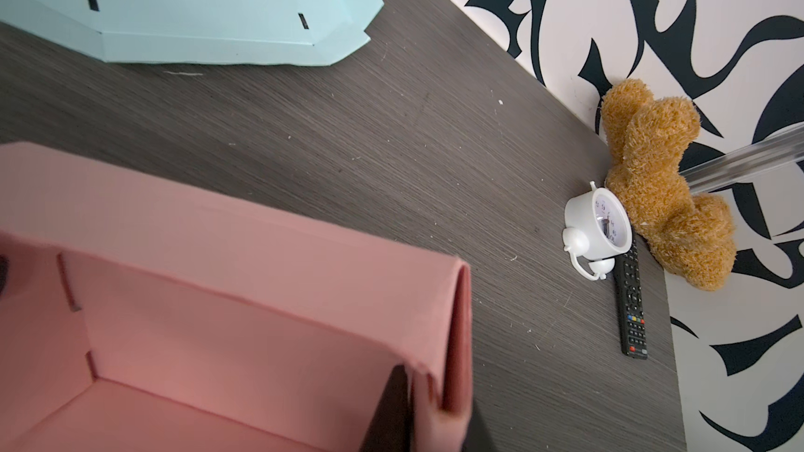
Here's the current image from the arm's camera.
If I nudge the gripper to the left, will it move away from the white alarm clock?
Yes

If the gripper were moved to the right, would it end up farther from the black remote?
No

